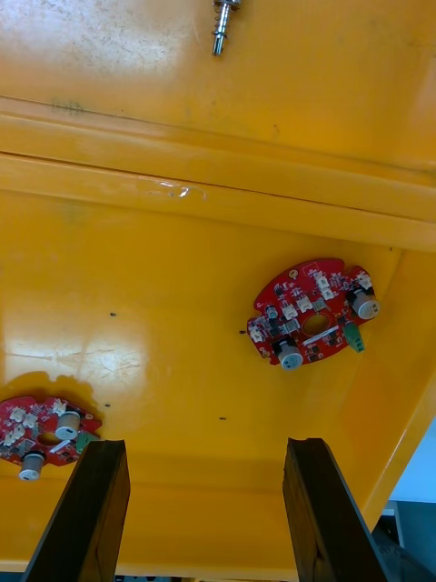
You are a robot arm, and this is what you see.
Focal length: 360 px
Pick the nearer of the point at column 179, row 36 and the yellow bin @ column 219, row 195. the yellow bin @ column 219, row 195
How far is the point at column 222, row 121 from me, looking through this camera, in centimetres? 20.6 centimetres
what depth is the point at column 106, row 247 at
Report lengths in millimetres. 234 millimetres
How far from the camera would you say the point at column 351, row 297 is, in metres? 0.242 metres
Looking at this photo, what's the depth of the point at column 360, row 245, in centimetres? 24.2 centimetres
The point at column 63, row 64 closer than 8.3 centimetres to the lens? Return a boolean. false
